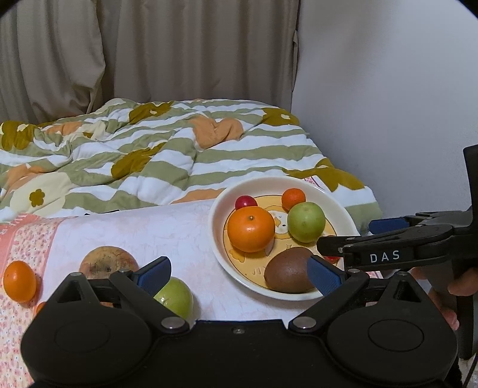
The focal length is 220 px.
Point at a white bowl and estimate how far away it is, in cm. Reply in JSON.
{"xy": [254, 187], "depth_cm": 33.6}
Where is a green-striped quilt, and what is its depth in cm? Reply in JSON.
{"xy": [128, 154], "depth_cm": 72.7}
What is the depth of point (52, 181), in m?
0.56
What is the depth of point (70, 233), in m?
0.27
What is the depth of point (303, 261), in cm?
22.7
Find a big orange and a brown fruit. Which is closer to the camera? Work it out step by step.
Big orange: at (251, 225), depth ≈ 25.3 cm
Brown fruit: at (286, 272), depth ≈ 22.3 cm
Comparison: 22.3 < 25.3
Answer: brown fruit
